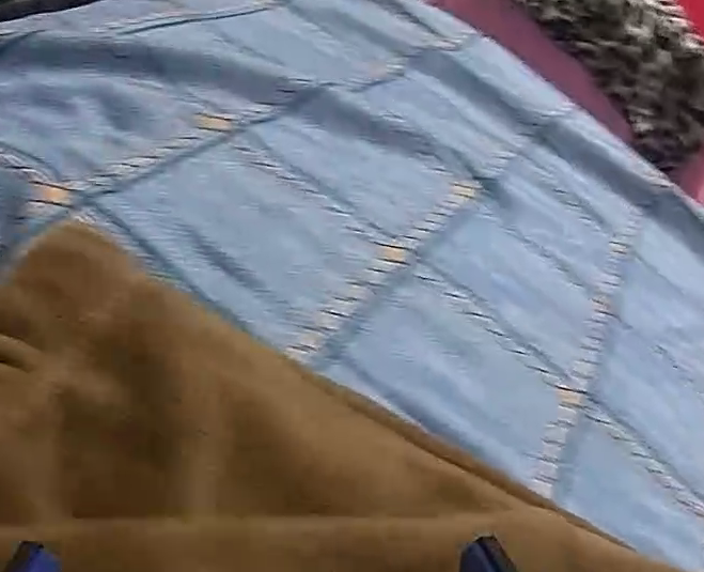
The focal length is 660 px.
Q1. If you measured from the camera, would the surface at (71,240) or the surface at (162,415) be closer?
A1. the surface at (162,415)

Q2. Pick the nearer of the surface at (350,244) and the surface at (109,308).
A2. the surface at (109,308)

Q3. Is it the case that the surface at (230,88) is closer to the camera than the surface at (467,384)? Yes or no?
A3. no

